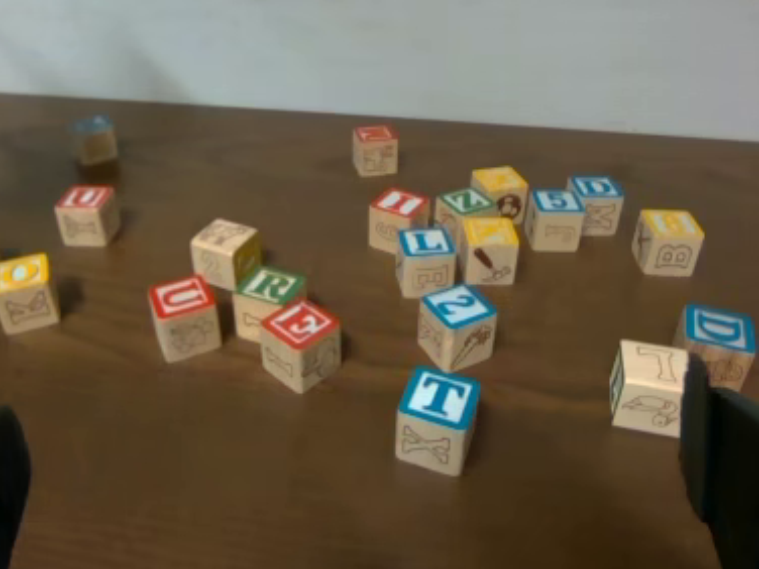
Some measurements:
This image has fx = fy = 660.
| fingertip-to-plain cube @ 648,368 distance | 248 millimetres |
| the yellow-faced cube @ 667,233 left or right of hand | Right |
| TCP to the yellow-faced cube @ 667,233 along tool axis | 287 millimetres |
